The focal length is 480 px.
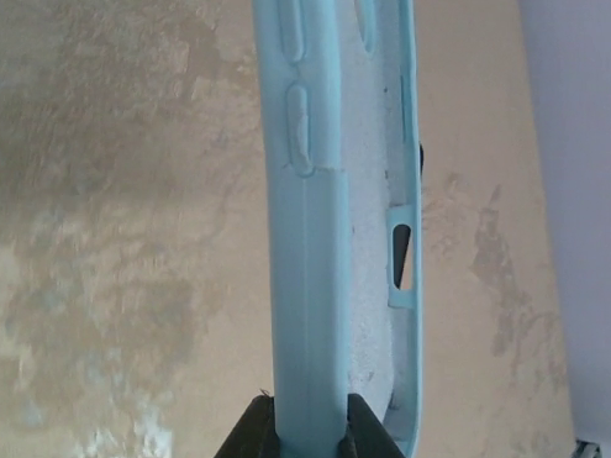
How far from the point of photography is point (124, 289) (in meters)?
0.19

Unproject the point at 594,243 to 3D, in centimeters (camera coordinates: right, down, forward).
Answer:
(38.9, 2.0, 64.8)

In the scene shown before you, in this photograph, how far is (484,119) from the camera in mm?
497

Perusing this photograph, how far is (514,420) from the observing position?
0.48 metres

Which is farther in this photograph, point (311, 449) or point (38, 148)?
point (38, 148)

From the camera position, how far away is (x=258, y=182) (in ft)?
0.84

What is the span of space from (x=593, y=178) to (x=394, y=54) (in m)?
0.63

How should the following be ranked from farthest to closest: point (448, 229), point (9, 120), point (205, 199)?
point (448, 229), point (205, 199), point (9, 120)

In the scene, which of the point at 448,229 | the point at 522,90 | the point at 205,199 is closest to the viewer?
the point at 205,199

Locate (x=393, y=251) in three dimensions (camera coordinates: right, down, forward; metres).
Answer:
(0.024, 0.006, 0.130)

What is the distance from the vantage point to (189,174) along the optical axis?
0.22 metres

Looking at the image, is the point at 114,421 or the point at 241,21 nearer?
the point at 114,421

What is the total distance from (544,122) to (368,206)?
2.137 feet

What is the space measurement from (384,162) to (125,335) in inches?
5.09

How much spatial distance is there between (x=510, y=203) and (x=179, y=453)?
1.462ft

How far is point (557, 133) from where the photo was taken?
66.4cm

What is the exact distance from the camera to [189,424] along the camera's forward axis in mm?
208

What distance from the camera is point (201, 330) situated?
219mm

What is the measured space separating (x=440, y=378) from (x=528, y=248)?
0.842 ft

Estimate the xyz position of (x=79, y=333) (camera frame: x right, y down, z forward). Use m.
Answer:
(-0.085, 0.040, 0.179)

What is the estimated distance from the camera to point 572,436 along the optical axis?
0.62 m

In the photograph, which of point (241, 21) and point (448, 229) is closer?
point (241, 21)

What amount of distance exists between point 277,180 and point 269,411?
4.0 centimetres
